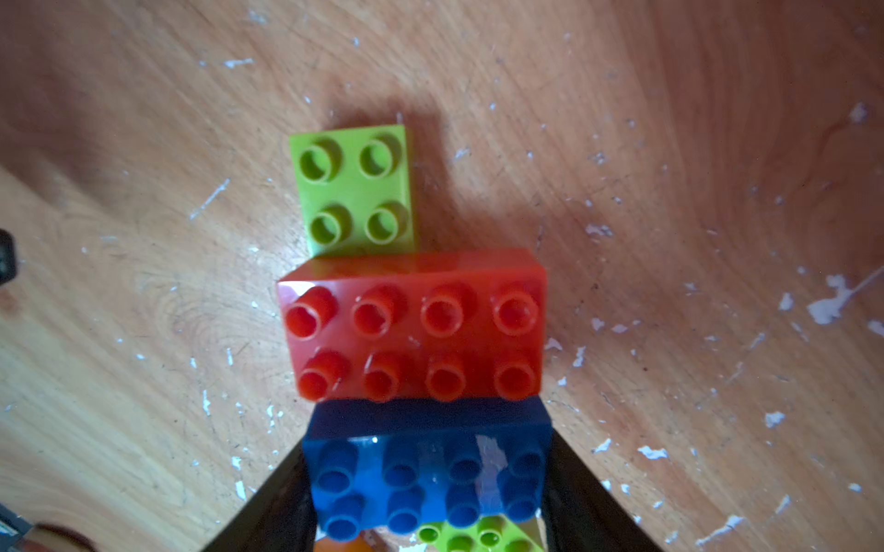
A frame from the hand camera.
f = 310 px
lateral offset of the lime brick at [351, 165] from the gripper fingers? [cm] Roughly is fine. It's 2 cm to the left.
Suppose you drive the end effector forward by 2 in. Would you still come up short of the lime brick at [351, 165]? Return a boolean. False
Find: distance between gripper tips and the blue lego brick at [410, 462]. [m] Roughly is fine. Around 0.02 m, I'd say.
